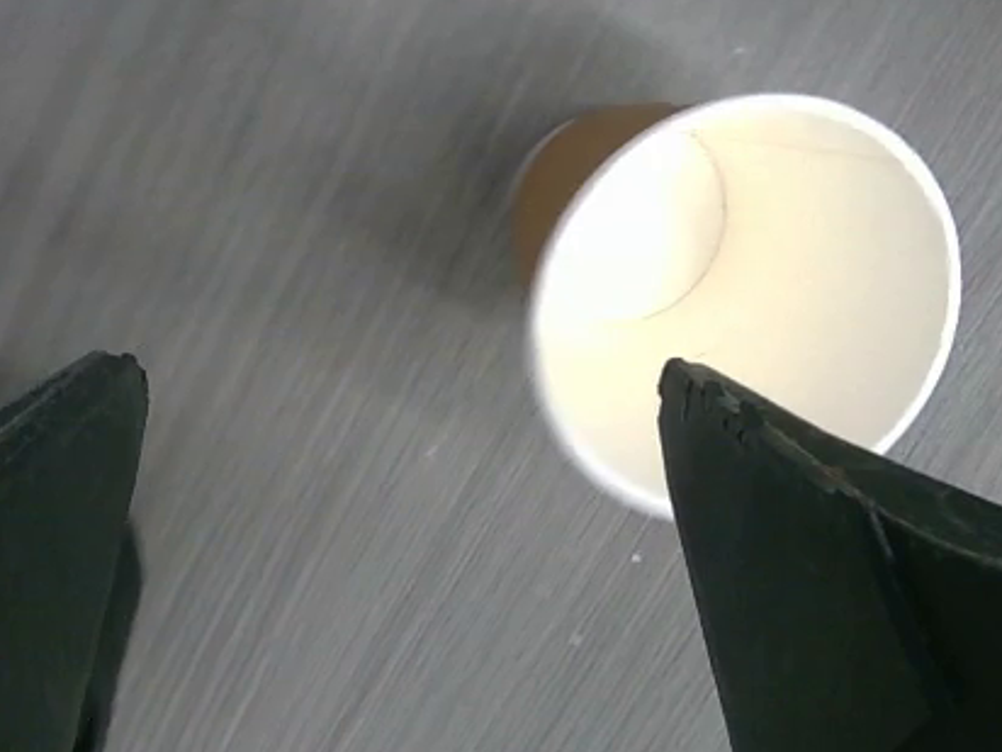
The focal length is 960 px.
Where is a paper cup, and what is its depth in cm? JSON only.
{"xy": [767, 239], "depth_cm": 24.8}
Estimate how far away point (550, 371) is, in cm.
19.4
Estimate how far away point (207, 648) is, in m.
0.297
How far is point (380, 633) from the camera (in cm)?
30.3
